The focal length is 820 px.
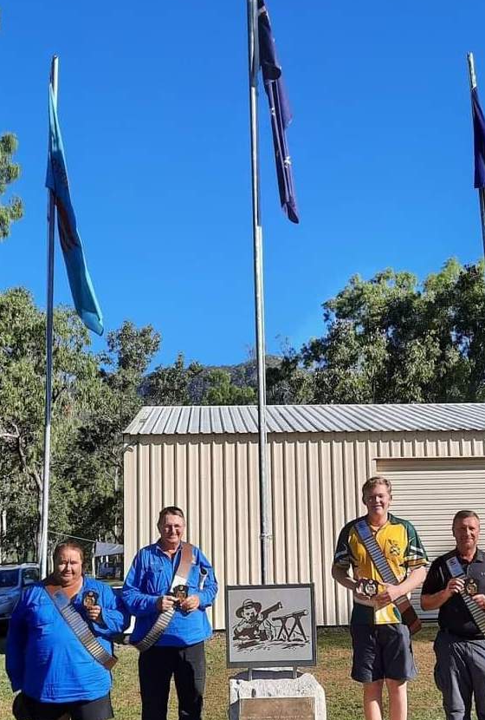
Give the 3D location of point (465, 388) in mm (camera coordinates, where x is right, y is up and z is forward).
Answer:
(9209, -1166, 33437)

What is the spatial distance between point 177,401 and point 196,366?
2303mm

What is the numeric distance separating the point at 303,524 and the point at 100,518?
27651 millimetres

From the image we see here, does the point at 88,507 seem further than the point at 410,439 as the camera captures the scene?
Yes

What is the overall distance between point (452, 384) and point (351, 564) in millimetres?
28950

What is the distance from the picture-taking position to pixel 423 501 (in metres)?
14.1

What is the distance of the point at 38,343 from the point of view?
81.2 feet

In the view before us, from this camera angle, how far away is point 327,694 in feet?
27.3

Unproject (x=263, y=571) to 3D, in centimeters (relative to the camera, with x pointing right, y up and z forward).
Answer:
(15, -154, 588)

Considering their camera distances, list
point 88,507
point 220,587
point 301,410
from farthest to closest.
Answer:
point 88,507 > point 301,410 > point 220,587

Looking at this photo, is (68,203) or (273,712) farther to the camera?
(68,203)

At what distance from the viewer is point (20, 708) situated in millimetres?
4844

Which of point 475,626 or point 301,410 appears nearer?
point 475,626

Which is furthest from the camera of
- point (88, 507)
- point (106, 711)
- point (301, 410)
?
point (88, 507)

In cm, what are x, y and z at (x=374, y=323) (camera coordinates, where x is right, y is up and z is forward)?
(549, 152, 3394)

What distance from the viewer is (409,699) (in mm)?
7955

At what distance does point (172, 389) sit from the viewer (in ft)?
144

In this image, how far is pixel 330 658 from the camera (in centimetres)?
1061

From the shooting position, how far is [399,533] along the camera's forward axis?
515cm

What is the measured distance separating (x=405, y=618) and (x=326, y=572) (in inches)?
343

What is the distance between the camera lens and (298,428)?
550 inches

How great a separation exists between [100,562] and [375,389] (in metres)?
17.7

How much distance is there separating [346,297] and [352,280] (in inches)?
42.1
